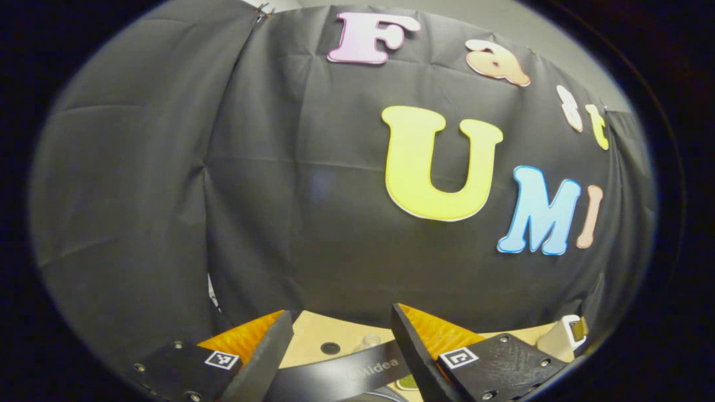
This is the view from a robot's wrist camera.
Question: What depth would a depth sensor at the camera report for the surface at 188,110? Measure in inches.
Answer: Roughly 17 inches

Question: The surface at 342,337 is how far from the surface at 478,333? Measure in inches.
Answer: Roughly 22 inches

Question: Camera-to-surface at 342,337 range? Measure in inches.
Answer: Roughly 21 inches

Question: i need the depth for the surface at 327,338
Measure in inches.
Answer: Roughly 21 inches

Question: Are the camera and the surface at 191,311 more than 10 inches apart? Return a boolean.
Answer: True

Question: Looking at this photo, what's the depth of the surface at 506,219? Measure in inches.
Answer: Roughly 21 inches

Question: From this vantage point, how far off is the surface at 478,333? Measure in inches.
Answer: Roughly 23 inches

